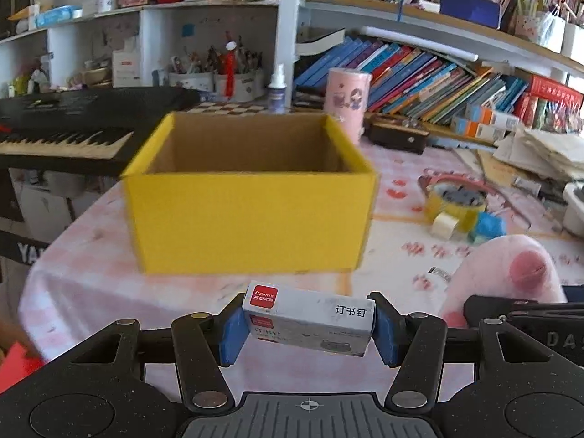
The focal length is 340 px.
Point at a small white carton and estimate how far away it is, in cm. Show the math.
Position in the image: (323, 322)
Endpoints: (243, 309), (372, 329)
Size in the image = sqrt((372 - 243)^2 + (329 - 309)^2) = 131 px
True size ≈ 4.8 cm
Distance = focal length * true size / size in the image = 340 * 4.8 / 131 = 12.5 cm
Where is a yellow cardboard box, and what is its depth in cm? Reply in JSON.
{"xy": [224, 194], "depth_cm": 28.7}
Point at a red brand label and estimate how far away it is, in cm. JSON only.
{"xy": [265, 295], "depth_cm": 12.8}
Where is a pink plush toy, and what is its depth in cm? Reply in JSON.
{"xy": [513, 266], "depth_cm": 16.6}
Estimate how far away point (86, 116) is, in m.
0.661
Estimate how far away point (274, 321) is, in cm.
12.3
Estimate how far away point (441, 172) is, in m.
0.635
